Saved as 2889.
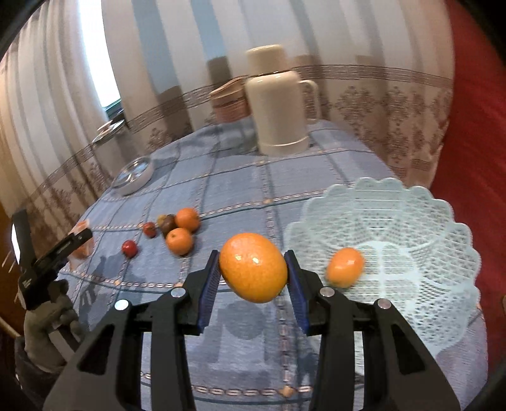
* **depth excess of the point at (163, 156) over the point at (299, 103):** 209 mm.
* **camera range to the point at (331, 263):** 175 mm.
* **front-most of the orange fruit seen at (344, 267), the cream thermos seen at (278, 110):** The orange fruit.
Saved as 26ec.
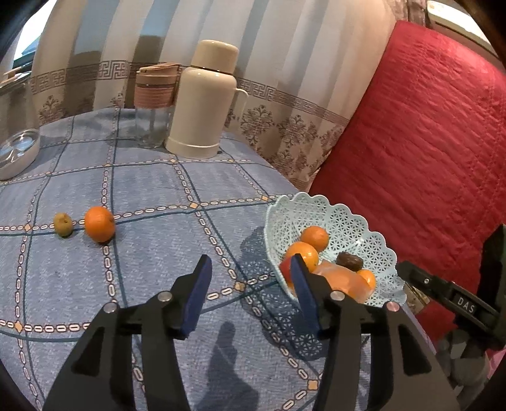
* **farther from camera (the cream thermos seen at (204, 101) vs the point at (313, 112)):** The point at (313, 112).
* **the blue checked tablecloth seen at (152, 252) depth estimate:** 185 mm.
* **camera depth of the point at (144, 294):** 148 mm.
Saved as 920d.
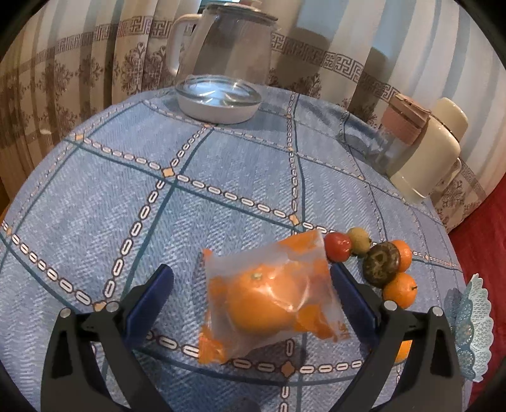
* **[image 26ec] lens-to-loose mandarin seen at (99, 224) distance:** 154 mm.
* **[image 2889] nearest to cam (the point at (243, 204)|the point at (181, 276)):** The point at (181, 276).
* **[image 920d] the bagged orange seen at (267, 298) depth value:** 85 mm.
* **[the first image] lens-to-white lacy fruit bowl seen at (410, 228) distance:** 182 mm.
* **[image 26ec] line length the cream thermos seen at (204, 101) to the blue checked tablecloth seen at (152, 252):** 279 mm.
